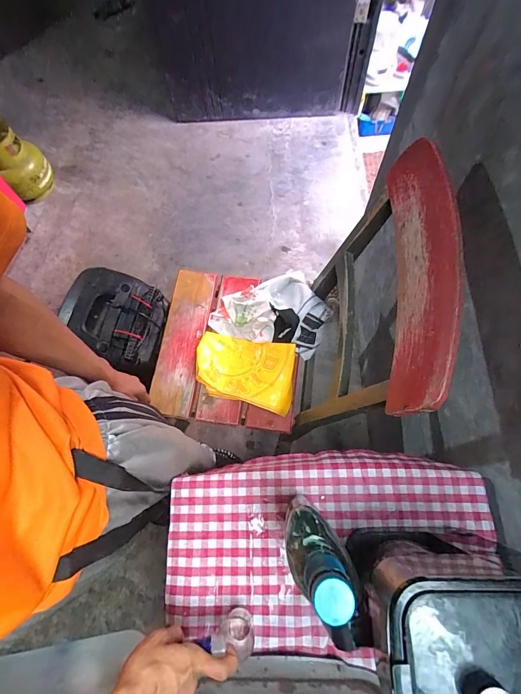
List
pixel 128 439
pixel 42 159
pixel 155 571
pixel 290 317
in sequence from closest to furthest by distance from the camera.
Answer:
pixel 128 439 → pixel 290 317 → pixel 155 571 → pixel 42 159

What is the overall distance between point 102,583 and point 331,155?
1.854 meters

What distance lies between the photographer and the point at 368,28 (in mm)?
1112

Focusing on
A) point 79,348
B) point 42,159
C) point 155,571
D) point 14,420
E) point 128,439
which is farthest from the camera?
point 42,159

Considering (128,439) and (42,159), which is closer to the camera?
(128,439)

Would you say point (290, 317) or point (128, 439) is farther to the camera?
point (290, 317)

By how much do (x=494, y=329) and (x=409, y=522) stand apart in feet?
1.031

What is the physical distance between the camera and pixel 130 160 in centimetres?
166.9

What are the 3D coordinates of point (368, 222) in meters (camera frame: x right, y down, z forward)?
(0.201, -0.233, 0.636)

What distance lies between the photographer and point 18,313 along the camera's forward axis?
364 millimetres

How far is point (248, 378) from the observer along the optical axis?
2.679 feet

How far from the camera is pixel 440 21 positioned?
1.849ft

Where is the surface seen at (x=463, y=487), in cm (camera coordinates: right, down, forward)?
(31.0, 21.4, 52.0)

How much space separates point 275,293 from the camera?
35.47 inches

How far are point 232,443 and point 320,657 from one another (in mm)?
792

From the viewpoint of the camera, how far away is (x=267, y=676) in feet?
1.472

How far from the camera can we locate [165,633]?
15.47 inches

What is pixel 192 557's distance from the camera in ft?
1.677

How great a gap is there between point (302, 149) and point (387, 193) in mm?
1222

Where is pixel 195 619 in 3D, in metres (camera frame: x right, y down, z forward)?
(-0.093, 0.388, 0.487)

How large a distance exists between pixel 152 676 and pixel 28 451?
0.261m

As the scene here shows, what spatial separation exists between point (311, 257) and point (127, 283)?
779 mm

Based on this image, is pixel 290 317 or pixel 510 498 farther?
pixel 290 317
